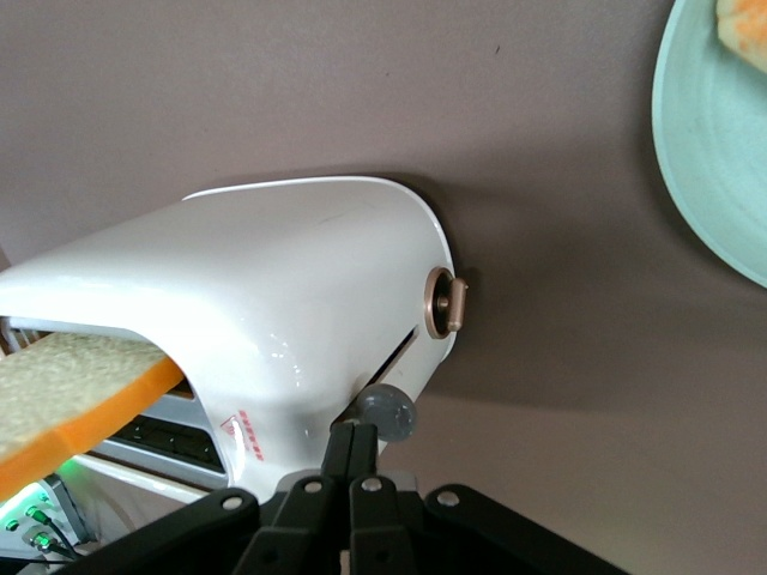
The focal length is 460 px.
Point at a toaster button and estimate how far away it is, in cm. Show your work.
Location: (390, 412)
Edges: (364, 389), (411, 433)
Size in the image = sqrt((411 - 364)^2 + (433 - 389)^2) = 64 px
Actual size ≈ 2.4 cm
Distance from the camera = focal length * actual size / size in the image = 460 * 2.4 / 64 = 17.2 cm
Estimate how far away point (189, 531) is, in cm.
9.4
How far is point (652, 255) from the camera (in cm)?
23.6
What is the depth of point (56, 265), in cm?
21.4
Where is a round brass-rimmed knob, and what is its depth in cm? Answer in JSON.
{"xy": [445, 300], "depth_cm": 25.7}
